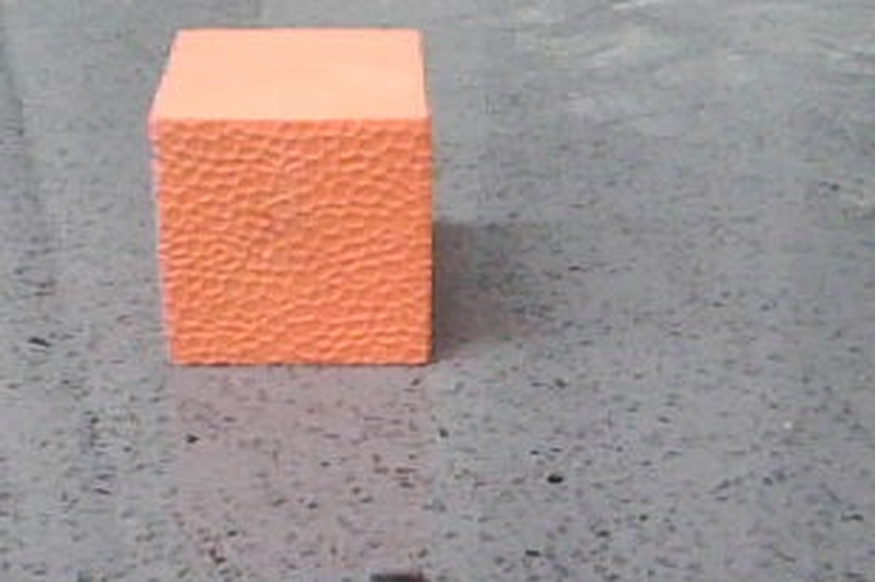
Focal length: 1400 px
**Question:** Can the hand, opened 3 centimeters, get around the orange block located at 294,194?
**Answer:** No.

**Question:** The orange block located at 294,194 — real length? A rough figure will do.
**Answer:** close to 8 centimeters

